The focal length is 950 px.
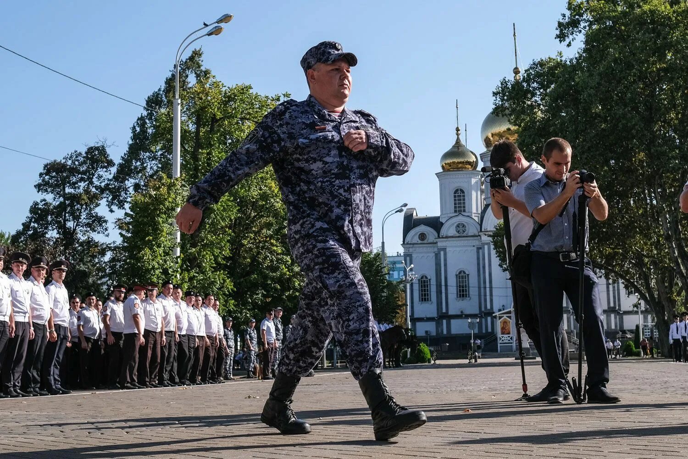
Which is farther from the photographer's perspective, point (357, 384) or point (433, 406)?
point (357, 384)

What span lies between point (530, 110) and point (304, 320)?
114ft

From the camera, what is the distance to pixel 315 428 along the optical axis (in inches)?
227

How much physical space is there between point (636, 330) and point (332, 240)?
76.3 m

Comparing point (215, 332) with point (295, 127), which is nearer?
point (295, 127)

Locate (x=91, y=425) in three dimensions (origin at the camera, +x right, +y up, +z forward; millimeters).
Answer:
(-1747, -1351, 6531)

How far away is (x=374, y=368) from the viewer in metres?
4.77

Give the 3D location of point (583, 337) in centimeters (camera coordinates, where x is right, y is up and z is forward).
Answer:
(183, -83, 723)

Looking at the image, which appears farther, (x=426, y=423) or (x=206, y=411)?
(x=206, y=411)

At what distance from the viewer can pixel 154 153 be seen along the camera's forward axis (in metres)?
52.6

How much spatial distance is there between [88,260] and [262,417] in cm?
4415

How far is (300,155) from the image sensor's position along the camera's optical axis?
5.11 metres

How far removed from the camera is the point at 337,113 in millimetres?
5328

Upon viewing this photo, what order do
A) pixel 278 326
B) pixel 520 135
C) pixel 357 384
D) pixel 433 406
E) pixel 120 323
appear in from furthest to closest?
pixel 520 135, pixel 278 326, pixel 120 323, pixel 357 384, pixel 433 406

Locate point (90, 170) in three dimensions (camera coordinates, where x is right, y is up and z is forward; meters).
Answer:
(-14.21, 3.30, 52.94)

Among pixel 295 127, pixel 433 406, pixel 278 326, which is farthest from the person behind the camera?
pixel 278 326

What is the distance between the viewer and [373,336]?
4820mm

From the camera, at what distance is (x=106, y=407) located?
9.30 m

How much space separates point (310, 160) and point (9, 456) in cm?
212

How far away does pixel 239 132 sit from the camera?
128 feet

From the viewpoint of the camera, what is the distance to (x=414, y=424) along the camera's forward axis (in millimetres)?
4570

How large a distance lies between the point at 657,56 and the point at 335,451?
3182 cm

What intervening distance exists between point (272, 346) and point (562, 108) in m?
16.3
